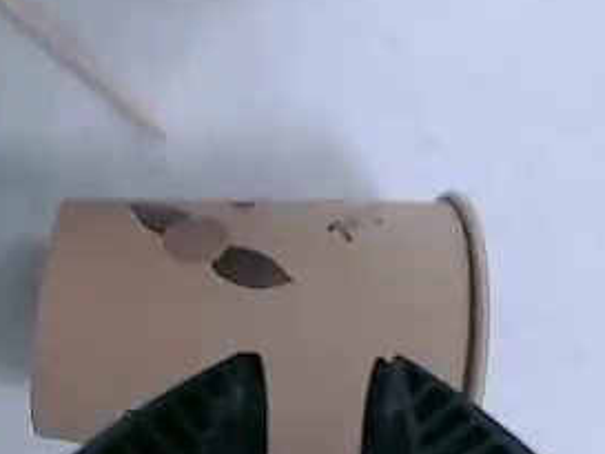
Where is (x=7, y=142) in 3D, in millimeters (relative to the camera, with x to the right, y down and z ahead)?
(-71, -20, 244)

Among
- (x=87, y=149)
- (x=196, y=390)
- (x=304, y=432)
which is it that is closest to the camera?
(x=196, y=390)

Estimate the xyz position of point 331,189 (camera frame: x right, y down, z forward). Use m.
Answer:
(0.008, -0.010, 0.263)

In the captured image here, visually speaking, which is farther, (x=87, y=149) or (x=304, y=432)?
(x=87, y=149)

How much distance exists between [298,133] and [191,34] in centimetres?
3.7

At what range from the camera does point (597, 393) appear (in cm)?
27.9

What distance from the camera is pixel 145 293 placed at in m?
0.192

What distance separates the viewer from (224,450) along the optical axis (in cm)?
12.1

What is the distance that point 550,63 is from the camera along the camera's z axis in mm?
279

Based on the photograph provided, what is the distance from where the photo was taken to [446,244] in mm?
198

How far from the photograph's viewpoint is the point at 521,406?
27.4 cm

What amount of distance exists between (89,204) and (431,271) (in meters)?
0.073

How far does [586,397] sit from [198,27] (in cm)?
14.7

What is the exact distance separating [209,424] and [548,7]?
0.199 m

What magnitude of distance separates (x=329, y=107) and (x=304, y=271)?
0.081 meters

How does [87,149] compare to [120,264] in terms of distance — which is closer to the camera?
[120,264]

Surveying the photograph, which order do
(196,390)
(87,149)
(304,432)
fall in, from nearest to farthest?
(196,390) < (304,432) < (87,149)

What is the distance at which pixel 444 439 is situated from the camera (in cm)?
11.5

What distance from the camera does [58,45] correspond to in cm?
24.8

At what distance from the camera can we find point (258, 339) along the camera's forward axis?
0.619 ft

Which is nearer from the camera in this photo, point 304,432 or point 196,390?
point 196,390

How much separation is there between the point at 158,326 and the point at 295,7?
108mm

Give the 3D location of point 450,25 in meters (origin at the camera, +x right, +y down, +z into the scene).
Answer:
(0.040, -0.055, 0.273)
